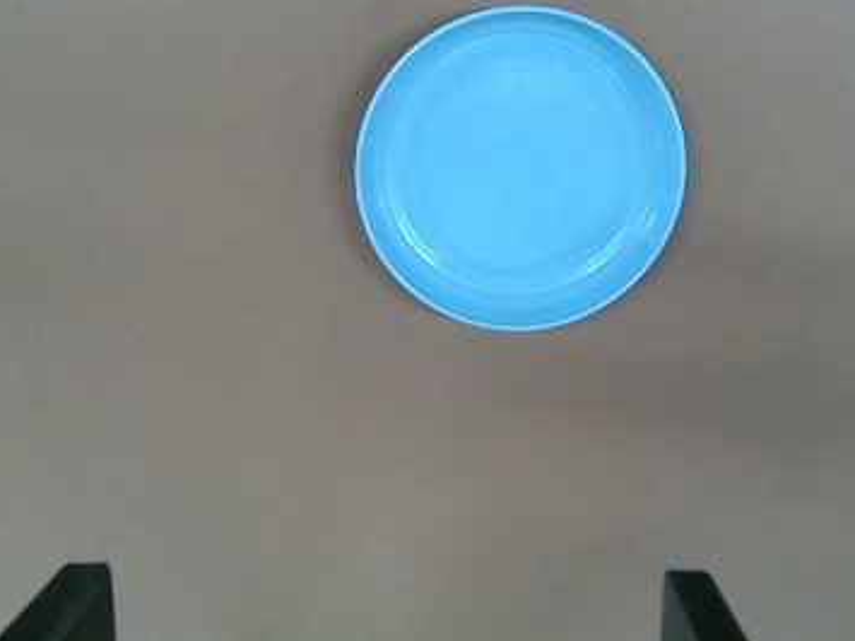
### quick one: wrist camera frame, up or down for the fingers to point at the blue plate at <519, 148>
up

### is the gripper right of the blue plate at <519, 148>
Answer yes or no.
no

